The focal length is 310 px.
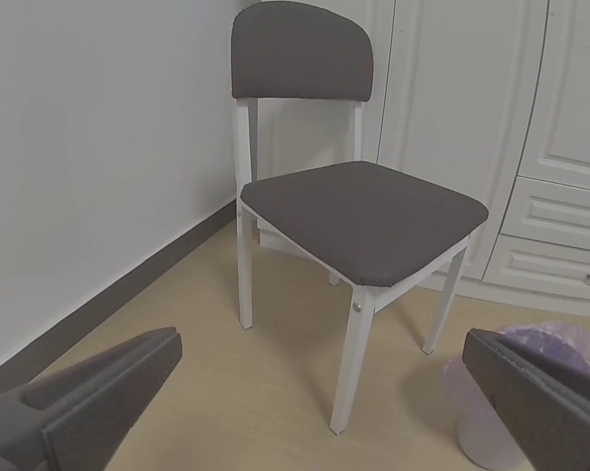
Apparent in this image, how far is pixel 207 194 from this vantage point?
117.2 cm

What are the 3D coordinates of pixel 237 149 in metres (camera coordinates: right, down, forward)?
(-0.116, -0.169, 0.603)

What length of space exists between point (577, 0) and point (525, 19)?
159 millimetres

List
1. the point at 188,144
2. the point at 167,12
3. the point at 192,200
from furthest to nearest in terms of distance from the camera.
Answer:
the point at 192,200 → the point at 188,144 → the point at 167,12

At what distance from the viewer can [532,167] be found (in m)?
0.698

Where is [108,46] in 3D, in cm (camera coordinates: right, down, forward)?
(-46.5, -43.7, 61.0)

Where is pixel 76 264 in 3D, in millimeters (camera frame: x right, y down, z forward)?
(-554, 90, 718)

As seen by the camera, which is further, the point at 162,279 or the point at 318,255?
the point at 162,279

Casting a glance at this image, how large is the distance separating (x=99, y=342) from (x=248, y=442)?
47.2cm

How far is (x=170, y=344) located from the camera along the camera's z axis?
9.7 centimetres

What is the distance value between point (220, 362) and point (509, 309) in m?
0.901

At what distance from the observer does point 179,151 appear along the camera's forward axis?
96.8 cm

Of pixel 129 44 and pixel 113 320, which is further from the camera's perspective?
pixel 113 320

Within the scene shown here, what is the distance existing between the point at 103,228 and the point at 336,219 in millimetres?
640

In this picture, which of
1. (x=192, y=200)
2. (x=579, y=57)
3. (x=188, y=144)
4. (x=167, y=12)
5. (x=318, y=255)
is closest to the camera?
(x=318, y=255)

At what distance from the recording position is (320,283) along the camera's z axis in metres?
1.044

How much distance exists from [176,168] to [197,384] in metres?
0.649

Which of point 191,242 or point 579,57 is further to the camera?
point 191,242

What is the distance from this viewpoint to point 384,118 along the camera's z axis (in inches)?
31.65

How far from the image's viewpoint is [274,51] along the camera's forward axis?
1.762 feet

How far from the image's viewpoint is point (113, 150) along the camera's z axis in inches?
29.05

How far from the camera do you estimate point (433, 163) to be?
2.660 feet

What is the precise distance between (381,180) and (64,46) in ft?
2.511
